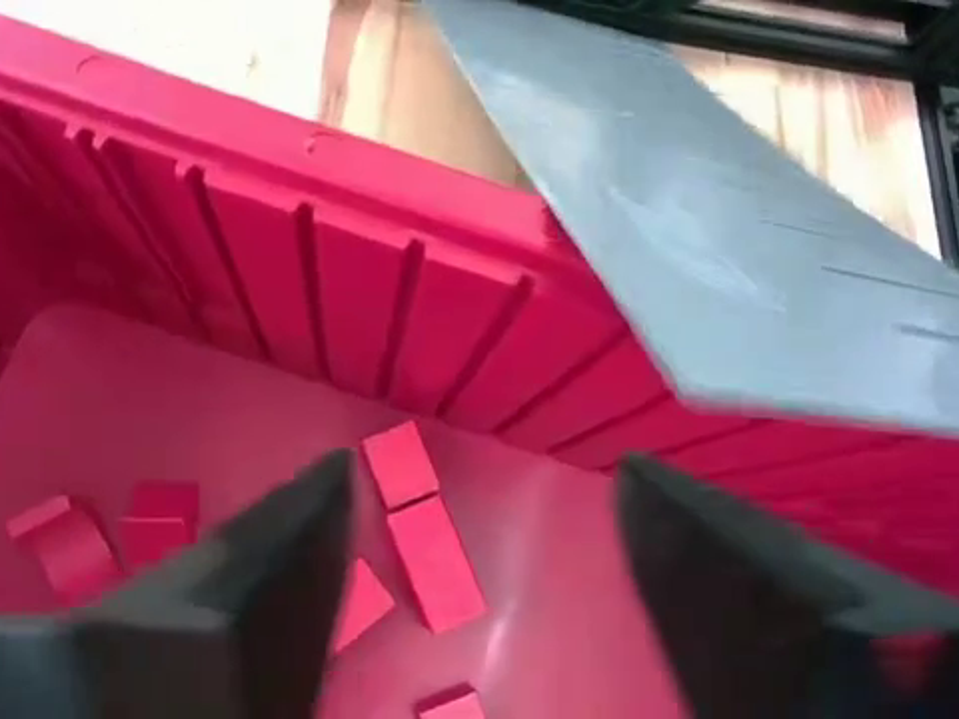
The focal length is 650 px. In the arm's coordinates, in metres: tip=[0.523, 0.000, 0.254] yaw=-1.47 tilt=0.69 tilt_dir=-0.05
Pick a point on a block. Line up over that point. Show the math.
Block: at (424, 532)
Going straight down, the gripper lands at: (393, 552)
Error right in the picture ~ 0.015 m
Error up in the picture ~ 0.010 m
Picture right, in the arm's axes = (cos(yaw), sin(yaw)) = (cos(-1.47), sin(-1.47)) = (0.101, -0.995)
Picture up, in the arm's axes = (-sin(yaw), cos(yaw)) = (0.995, 0.101)
Move = error right * picture right + error up * picture up = 0.015 * (0.101, -0.995) + 0.010 * (0.995, 0.101) = (0.011, -0.014) m
Target = tip + move = (0.523, 0.000) + (0.011, -0.014) = (0.534, -0.014) m
Length of the move = sqrt(0.011**2 + (-0.014)**2) = 0.018 m
Lined up to begin with (within 0.02 m)? 0.018 < 0.02, so yes
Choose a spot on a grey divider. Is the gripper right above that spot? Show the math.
Grey divider: at (796, 316)
Going straight down, the gripper lands at: (393, 552)
Error right in the picture ~ 0.087 m
Error up in the picture ~ 0.046 m
Picture right, in the arm's axes = (cos(yaw), sin(yaw)) = (cos(-1.47), sin(-1.47)) = (0.101, -0.995)
Picture up, in the arm's axes = (-sin(yaw), cos(yaw)) = (0.995, 0.101)
Move = error right * picture right + error up * picture up = 0.087 * (0.101, -0.995) + 0.046 * (0.995, 0.101) = (0.055, -0.082) m
Target = tip + move = (0.523, 0.000) + (0.055, -0.082) = (0.578, -0.082) m
Length of the move = sqrt(0.055**2 + (-0.082)**2) = 0.099 m
Lined up (within 0.02 m)? 0.099 >= 0.02, so no
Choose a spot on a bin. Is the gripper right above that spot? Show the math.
Bin: at (130, 282)
Going straight down, the gripper lands at: (393, 552)
Error right in the picture ~ -0.122 m
Error up in the picture ~ 0.111 m
Picture right, in the arm's axes = (cos(yaw), sin(yaw)) = (cos(-1.47), sin(-1.47)) = (0.101, -0.995)
Picture up, in the arm's axes = (-sin(yaw), cos(yaw)) = (0.995, 0.101)
Move = error right * picture right + error up * picture up = -0.122 * (0.101, -0.995) + 0.111 * (0.995, 0.101) = (0.098, 0.133) m
Target = tip + move = (0.523, 0.000) + (0.098, 0.133) = (0.621, 0.133) m
Length of the move = sqrt(0.098**2 + 0.133**2) = 0.165 m
Lined up (within 0.02 m)? 0.165 >= 0.02, so no
